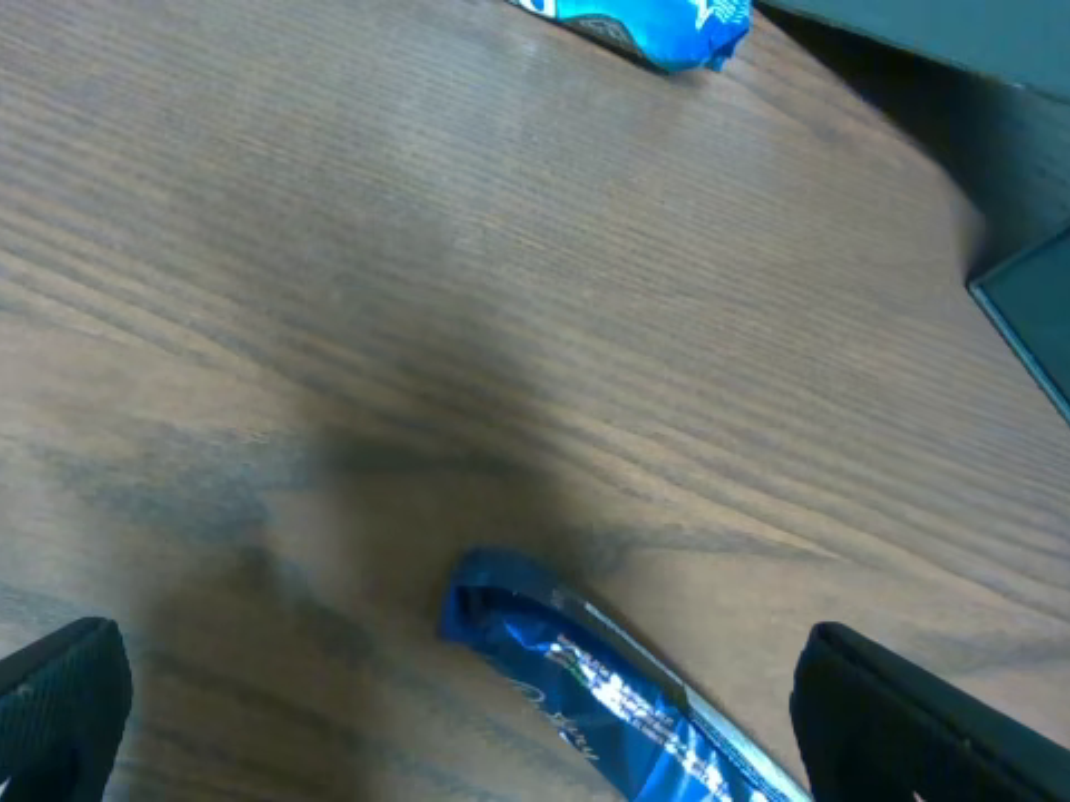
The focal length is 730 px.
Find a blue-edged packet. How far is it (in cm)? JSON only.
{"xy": [665, 747], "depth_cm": 18.0}
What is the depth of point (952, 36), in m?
0.263
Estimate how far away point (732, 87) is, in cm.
30.1
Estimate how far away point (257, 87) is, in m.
0.244
